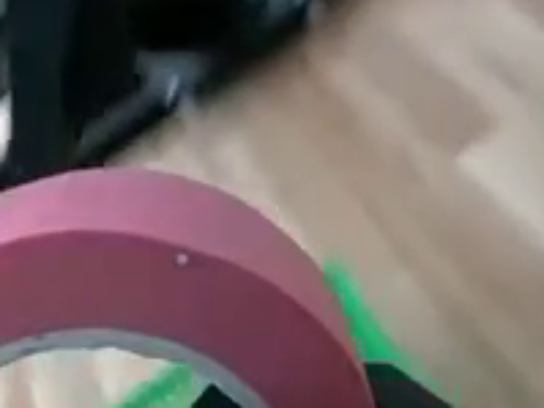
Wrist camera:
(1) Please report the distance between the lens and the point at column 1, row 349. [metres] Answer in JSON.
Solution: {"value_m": 0.081}
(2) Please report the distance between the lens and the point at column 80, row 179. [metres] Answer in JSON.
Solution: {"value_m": 0.095}
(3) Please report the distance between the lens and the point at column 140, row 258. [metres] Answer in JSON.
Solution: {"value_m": 0.079}
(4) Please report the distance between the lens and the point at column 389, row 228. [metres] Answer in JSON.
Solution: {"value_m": 0.463}
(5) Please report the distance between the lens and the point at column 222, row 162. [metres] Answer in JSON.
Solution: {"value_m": 0.575}
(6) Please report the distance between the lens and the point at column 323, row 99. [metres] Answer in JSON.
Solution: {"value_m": 0.568}
